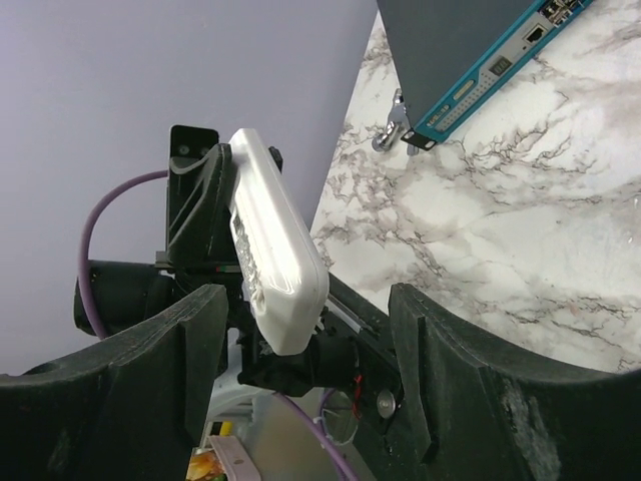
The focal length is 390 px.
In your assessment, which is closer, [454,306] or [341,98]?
[454,306]

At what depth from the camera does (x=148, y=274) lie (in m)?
0.316

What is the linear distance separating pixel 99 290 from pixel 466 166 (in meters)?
0.355

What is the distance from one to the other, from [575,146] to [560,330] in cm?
14.3

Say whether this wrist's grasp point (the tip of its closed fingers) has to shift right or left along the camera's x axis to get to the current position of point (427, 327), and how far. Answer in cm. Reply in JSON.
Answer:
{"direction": "right", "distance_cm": 3.2}

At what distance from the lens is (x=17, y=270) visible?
0.576 metres

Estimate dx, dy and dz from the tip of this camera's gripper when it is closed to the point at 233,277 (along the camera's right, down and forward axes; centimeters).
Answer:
(-5.4, 0.4, 11.8)

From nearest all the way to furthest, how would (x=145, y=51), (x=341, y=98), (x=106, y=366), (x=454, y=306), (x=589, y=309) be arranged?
(x=106, y=366) → (x=589, y=309) → (x=454, y=306) → (x=145, y=51) → (x=341, y=98)

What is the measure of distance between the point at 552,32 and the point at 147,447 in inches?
16.49

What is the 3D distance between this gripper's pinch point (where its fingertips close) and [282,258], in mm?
17

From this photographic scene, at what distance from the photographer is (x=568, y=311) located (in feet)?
0.937

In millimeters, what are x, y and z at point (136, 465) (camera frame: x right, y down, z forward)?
(-37, 44, 77)

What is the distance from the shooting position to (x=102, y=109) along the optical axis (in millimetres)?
571

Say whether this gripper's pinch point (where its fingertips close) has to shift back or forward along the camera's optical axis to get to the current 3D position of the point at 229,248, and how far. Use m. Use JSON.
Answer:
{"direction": "forward", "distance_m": 0.103}

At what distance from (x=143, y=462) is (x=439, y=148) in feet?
1.417

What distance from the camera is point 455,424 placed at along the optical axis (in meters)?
0.079

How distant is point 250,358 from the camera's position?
1.371 feet

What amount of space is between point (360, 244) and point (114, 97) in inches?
16.46

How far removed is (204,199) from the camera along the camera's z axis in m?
0.215

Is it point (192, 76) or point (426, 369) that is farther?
point (192, 76)

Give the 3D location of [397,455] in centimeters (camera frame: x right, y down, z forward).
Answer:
(7.6, 21.8, 40.1)

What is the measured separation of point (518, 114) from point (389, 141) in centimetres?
18.7

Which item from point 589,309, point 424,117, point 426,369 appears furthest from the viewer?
point 424,117

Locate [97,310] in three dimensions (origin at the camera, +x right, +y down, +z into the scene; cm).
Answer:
(-17.0, 5.1, 29.4)

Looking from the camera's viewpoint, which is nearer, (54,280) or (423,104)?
(423,104)

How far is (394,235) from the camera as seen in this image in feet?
1.599

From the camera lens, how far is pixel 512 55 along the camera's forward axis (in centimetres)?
35.9
